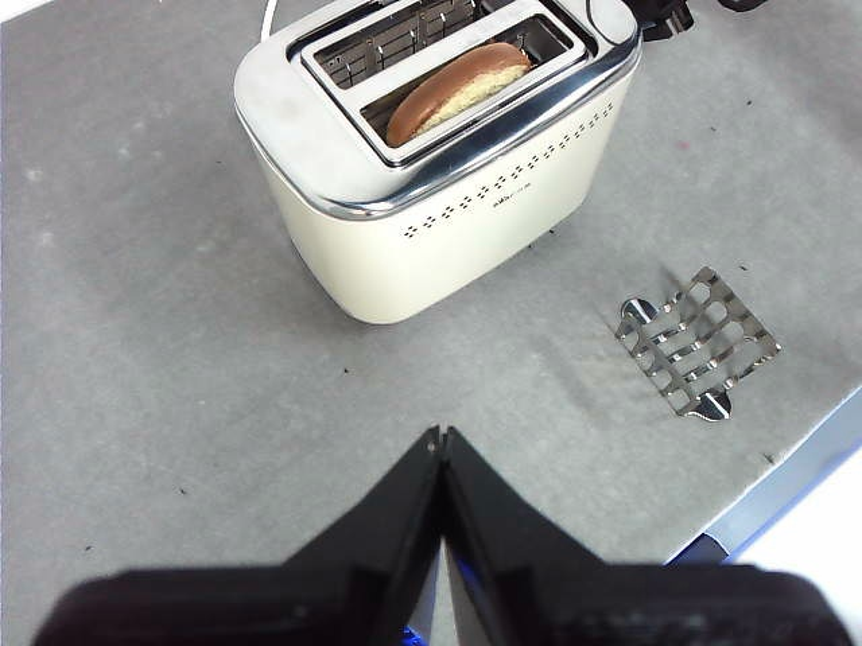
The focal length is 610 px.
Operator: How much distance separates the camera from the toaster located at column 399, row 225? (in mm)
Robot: 359 millimetres
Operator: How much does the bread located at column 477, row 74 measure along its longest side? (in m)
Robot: 0.10 metres
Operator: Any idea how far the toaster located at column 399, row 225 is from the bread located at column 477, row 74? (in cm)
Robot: 10 centimetres
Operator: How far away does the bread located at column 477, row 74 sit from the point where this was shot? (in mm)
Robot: 369 millimetres
